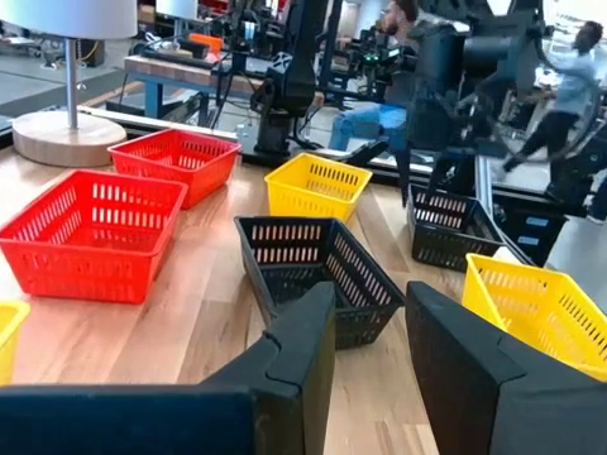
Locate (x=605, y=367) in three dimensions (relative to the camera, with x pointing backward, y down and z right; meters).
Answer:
(-0.322, 0.119, 0.255)

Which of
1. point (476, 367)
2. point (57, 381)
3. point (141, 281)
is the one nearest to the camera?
point (476, 367)

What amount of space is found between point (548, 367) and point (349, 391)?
0.883ft

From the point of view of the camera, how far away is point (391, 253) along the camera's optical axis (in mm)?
526

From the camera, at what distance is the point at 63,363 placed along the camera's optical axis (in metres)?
0.295

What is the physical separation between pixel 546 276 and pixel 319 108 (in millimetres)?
478

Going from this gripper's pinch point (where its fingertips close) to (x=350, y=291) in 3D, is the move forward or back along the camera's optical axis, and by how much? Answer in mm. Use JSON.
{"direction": "forward", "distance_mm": 296}

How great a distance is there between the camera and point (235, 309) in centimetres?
37.8

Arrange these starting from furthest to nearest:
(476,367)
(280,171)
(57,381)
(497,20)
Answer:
(280,171)
(497,20)
(57,381)
(476,367)

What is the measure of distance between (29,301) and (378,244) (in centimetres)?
37.9

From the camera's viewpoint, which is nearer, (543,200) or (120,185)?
(120,185)

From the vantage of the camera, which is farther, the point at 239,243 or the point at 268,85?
the point at 268,85

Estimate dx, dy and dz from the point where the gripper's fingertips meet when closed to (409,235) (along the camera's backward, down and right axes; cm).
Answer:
(-47.7, -0.8, 13.4)

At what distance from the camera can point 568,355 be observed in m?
0.365

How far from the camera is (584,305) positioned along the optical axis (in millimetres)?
365

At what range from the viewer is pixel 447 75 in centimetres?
45.4

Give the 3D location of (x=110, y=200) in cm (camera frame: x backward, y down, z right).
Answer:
(-46.1, -2.9, -20.8)

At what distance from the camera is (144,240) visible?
1.504 ft

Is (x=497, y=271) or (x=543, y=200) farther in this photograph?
(x=543, y=200)

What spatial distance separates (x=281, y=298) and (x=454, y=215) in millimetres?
350

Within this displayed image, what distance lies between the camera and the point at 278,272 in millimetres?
444

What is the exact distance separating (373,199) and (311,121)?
189 mm

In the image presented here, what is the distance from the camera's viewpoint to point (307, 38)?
25.32 inches

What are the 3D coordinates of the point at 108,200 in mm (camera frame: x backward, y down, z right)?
(-461, -29, -210)

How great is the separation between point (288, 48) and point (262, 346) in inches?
26.17

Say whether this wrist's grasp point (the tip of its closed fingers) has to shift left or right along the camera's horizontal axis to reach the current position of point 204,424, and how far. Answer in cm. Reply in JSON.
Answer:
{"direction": "left", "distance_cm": 2.8}

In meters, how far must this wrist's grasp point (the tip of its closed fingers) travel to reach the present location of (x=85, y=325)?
0.297
